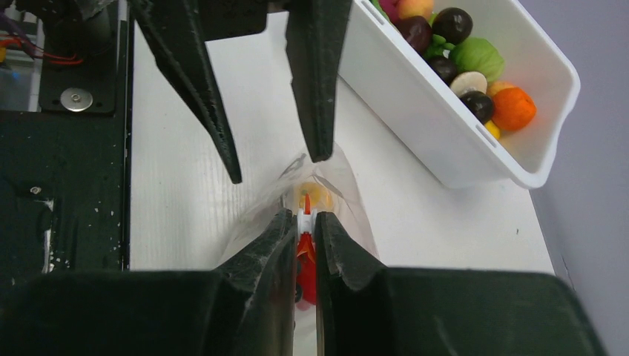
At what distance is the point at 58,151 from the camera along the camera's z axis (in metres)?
0.336

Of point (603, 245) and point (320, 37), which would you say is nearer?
point (320, 37)

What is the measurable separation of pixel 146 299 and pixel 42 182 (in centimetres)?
38.8

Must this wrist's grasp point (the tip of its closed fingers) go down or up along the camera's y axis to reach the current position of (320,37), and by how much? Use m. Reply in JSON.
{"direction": "up", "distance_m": 0.073}

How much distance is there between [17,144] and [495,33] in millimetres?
721

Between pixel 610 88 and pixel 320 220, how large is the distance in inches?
27.85

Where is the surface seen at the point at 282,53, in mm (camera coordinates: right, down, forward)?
(-46, -190, 491)

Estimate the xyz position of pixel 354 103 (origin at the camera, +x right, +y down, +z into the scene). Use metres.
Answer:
(0.070, -0.118, 0.518)

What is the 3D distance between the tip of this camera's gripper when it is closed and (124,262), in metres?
0.278

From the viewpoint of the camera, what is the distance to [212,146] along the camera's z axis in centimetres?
40.7

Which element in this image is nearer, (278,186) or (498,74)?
(278,186)

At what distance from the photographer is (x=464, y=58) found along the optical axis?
551 millimetres

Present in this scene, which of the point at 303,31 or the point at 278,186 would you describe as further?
the point at 278,186

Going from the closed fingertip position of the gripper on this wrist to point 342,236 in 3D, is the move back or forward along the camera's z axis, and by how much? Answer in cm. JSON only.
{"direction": "back", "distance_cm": 4.1}

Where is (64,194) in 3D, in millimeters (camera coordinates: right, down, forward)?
(-256, 19, 327)

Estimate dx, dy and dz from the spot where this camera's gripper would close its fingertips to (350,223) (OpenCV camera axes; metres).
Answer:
(0.055, 0.046, 0.292)

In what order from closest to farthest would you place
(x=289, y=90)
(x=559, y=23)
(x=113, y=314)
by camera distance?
1. (x=113, y=314)
2. (x=289, y=90)
3. (x=559, y=23)

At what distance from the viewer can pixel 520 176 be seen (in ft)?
1.323

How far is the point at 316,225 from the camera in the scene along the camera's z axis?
14.0cm

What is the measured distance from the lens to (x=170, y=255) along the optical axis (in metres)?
0.352

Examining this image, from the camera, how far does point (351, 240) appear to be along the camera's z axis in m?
0.104

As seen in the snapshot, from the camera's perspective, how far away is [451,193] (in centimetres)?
54.5

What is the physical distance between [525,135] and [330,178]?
0.339 m

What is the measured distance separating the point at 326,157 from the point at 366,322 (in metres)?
0.111

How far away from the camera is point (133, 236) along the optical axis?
0.343 meters

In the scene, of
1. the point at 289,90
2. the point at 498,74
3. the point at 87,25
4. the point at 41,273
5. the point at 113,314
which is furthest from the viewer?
the point at 498,74

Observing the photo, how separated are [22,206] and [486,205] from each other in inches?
25.65
